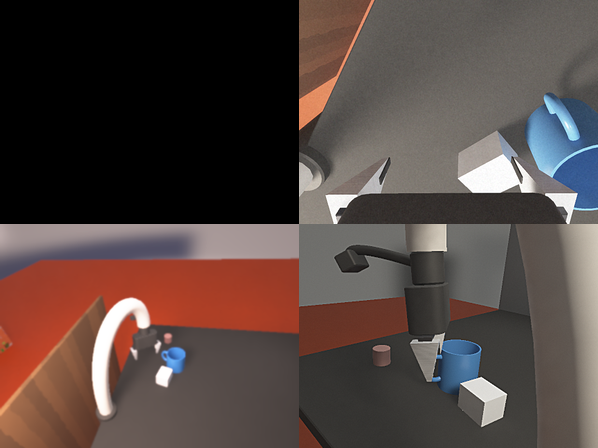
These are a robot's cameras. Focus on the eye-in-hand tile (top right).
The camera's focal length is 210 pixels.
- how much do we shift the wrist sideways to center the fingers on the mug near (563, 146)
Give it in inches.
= right by 4.3
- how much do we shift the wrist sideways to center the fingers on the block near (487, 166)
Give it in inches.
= right by 1.9
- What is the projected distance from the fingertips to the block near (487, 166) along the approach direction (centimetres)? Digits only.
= 6.6
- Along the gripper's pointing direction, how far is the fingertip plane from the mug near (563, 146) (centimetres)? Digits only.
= 2.5
